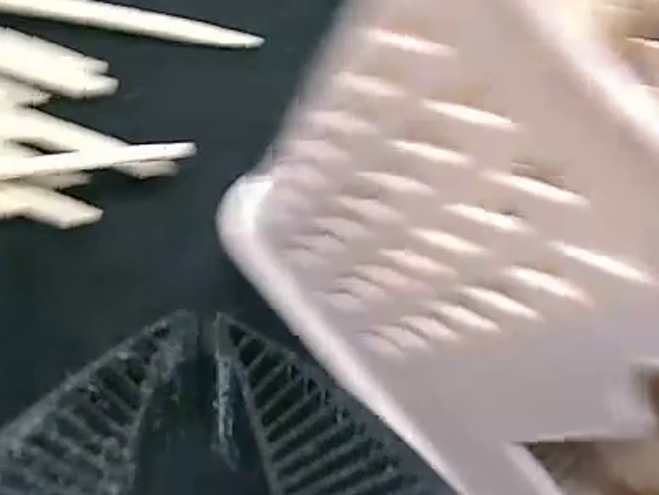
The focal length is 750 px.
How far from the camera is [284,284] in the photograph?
0.723 ft

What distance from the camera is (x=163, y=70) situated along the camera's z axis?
243 millimetres

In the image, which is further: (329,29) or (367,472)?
(329,29)

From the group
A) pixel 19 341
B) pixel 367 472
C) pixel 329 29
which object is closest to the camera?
pixel 367 472

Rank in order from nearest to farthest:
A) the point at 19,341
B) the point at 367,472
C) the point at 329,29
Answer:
the point at 367,472, the point at 19,341, the point at 329,29

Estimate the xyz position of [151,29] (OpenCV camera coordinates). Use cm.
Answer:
(-5.9, -7.3, 24.6)

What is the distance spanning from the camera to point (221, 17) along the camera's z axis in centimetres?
25.5

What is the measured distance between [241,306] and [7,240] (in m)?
0.072

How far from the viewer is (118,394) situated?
4.20 inches

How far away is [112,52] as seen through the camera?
0.240 m

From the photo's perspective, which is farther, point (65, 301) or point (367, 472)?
point (65, 301)

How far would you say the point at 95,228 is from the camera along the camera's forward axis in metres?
0.223

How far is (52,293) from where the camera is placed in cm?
21.5

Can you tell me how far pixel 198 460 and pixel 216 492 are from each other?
0.40 inches

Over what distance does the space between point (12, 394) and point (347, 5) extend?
0.172 m

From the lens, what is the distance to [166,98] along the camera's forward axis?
9.49 inches

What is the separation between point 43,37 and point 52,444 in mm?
177

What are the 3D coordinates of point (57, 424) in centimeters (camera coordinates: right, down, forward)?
(-3.6, 2.4, 9.9)

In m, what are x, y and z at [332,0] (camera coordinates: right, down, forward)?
(0.001, -0.089, 0.270)

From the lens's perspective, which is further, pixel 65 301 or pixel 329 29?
pixel 329 29

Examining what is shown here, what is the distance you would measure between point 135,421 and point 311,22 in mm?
193

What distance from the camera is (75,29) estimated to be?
239mm

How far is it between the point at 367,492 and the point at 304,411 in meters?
0.018
